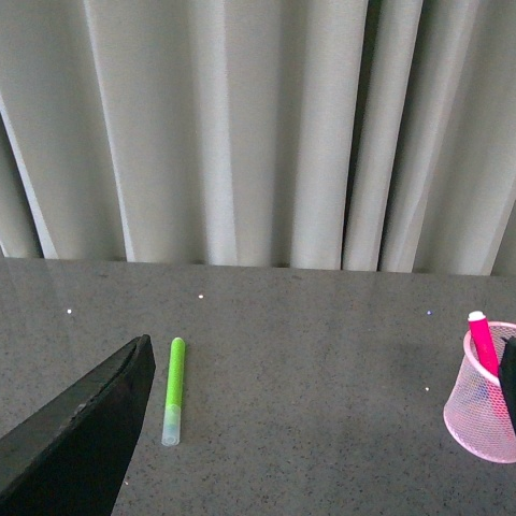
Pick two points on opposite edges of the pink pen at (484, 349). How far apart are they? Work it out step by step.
True size: about 5.3 cm
Opposite edges: (475, 312), (491, 373)
Size in pixels = sqrt((491 - 475)^2 + (373 - 312)^2) = 63 px
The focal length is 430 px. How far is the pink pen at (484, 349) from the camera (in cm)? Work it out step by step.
Distance from the camera = focal length * true size / size in pixels = 430 * 5.3 / 63 = 36.2 cm
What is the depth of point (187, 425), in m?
0.409
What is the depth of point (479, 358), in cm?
36.5
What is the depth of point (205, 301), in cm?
58.5
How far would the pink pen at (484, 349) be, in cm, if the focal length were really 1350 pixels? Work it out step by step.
Distance from the camera = focal length * true size / size in pixels = 1350 * 5.3 / 63 = 113.6 cm
